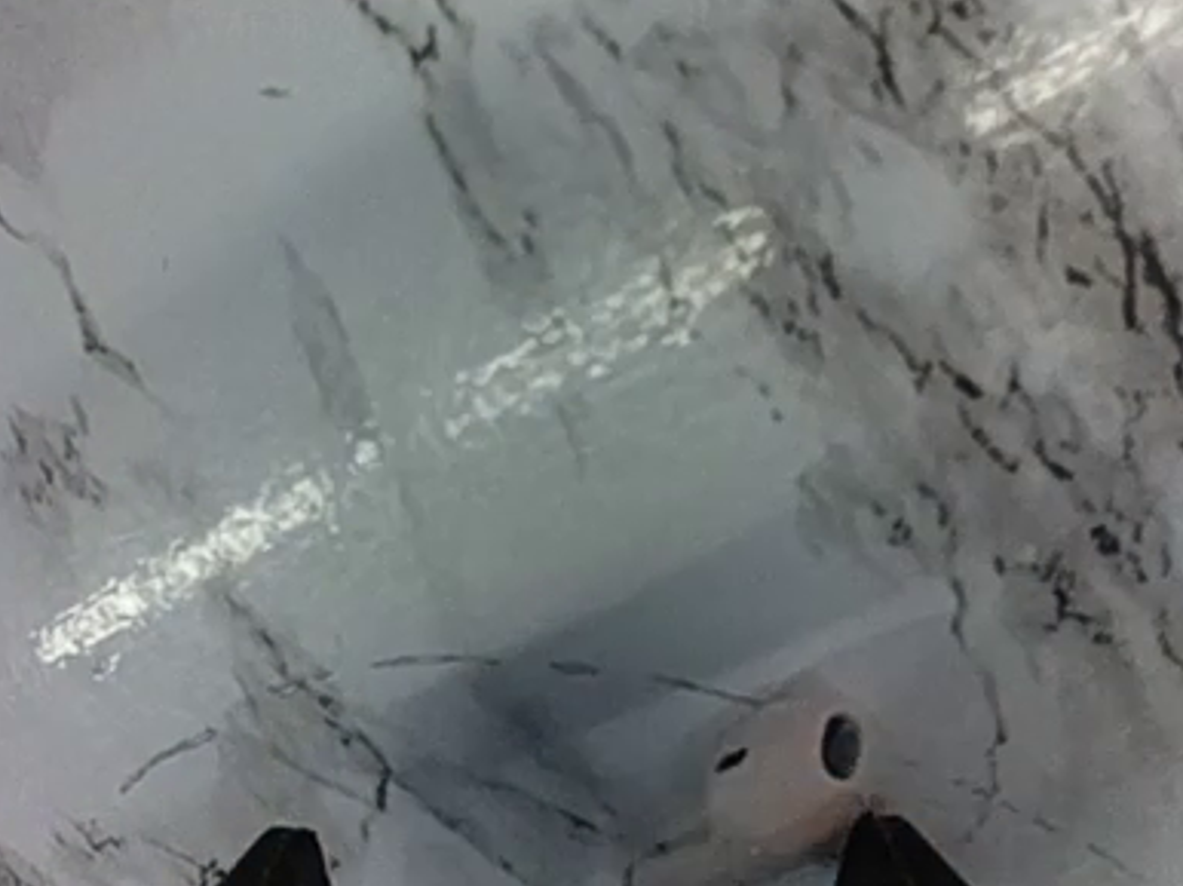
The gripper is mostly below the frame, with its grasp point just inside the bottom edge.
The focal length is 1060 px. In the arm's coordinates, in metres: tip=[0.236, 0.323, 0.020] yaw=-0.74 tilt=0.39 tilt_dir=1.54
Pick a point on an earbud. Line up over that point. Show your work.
Earbud: at (792, 780)
Going straight down, the gripper lands at: (612, 827)
Offset right in the picture ≈ 0.018 m
Offset up in the picture ≈ 0.010 m
Picture right, in the arm's axes = (cos(yaw), sin(yaw)) = (cos(-0.74), sin(-0.74)) = (0.738, -0.674)
Picture up, in the arm's axes = (-sin(yaw), cos(yaw)) = (0.674, 0.738)
Move = offset right * picture right + offset up * picture up = 0.018 * (0.738, -0.674) + 0.010 * (0.674, 0.738) = (0.020, -0.005) m
Goal = tip + move = (0.236, 0.323) + (0.020, -0.005) = (0.256, 0.318) m
Distance to move = sqrt(0.020^2 + (-0.005)^2) = 0.021 m
Already lined up (within 0.02 m)? 0.021 >= 0.02, so no
